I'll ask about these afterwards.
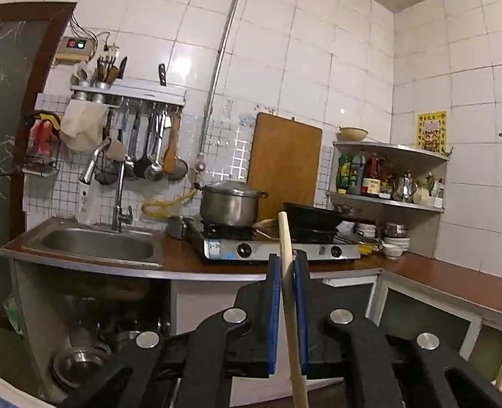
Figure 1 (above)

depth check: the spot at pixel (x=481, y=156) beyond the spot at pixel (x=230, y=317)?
Yep.

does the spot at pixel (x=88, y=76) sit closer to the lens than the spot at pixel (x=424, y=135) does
Yep.

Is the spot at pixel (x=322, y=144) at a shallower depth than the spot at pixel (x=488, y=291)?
Nope.

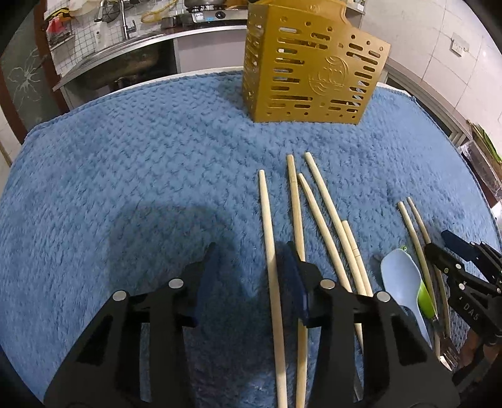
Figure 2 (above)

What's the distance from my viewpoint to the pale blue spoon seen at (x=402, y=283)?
Approx. 0.108 m.

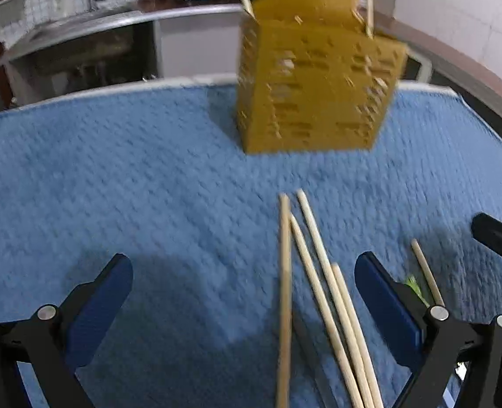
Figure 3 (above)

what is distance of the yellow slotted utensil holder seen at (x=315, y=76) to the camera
Approx. 0.208 m.

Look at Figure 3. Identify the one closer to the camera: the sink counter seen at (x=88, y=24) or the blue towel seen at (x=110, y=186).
The blue towel.

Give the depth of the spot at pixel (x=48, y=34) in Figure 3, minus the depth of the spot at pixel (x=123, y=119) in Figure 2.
0.446 m.

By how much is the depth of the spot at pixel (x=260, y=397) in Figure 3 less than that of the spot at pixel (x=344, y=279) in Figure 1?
0.969 m.

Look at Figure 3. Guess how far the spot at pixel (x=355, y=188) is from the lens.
Approx. 0.246 m.

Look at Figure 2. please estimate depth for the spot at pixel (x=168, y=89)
Approx. 0.238 m.

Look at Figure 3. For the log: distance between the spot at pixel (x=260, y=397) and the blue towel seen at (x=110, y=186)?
Approx. 0.205 m.

